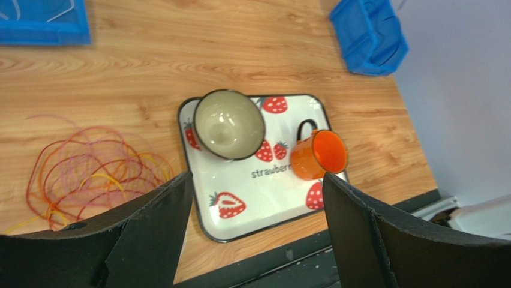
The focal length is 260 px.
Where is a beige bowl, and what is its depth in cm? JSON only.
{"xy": [230, 127], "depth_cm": 49.3}
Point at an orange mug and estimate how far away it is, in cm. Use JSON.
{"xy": [307, 167], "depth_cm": 50.4}
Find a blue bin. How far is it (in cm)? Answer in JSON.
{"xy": [364, 19], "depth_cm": 68.5}
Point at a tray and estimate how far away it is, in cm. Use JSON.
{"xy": [252, 196], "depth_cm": 49.0}
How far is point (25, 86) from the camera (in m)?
0.381
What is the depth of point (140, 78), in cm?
46.5
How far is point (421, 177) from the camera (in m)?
0.757
